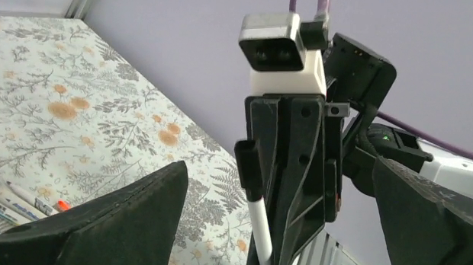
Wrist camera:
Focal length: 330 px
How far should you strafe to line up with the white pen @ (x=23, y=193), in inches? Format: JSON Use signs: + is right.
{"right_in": -11.9}
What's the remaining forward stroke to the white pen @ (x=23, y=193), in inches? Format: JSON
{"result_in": 3.9}
